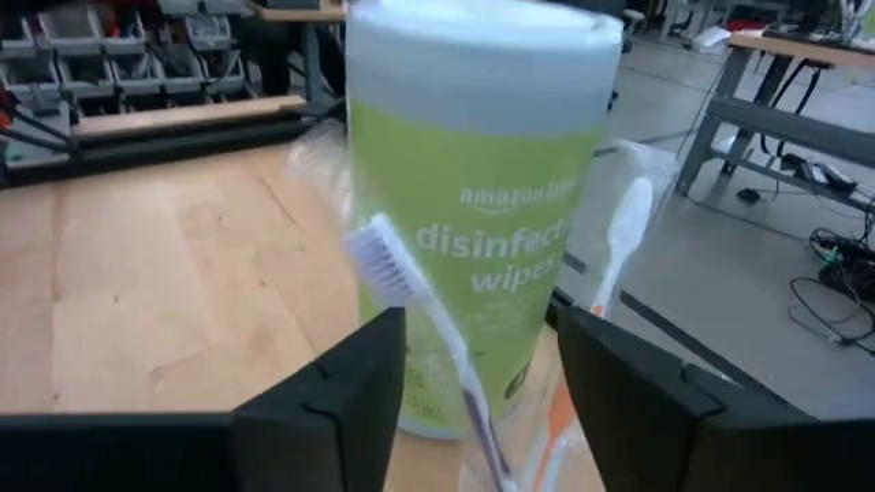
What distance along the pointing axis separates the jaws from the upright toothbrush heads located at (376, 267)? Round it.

roughly 3 cm

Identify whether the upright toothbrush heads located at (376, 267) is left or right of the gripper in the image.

left

